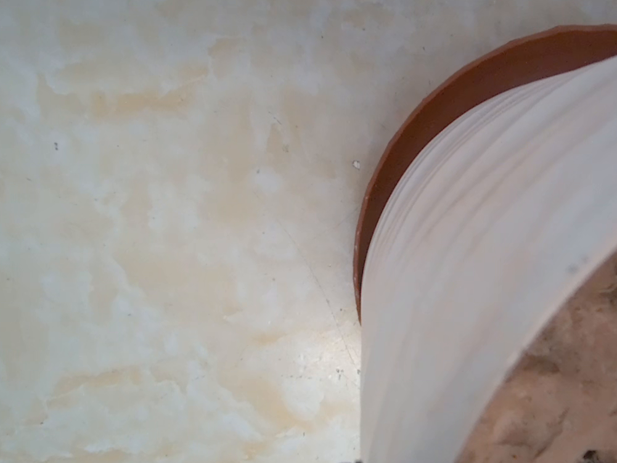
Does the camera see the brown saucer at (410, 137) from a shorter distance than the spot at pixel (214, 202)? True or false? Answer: True.
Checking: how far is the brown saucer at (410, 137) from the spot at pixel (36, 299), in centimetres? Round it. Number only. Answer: 21
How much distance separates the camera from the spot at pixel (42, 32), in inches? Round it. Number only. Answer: 8
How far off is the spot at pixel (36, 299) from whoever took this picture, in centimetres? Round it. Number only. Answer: 24
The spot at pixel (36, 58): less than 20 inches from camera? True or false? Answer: True.
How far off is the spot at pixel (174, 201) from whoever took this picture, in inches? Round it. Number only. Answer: 9
